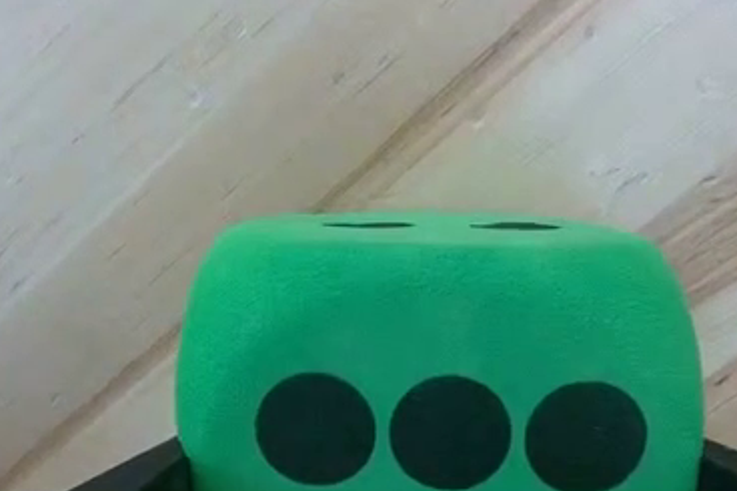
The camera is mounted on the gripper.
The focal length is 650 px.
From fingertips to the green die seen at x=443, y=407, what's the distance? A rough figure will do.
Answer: 2 centimetres
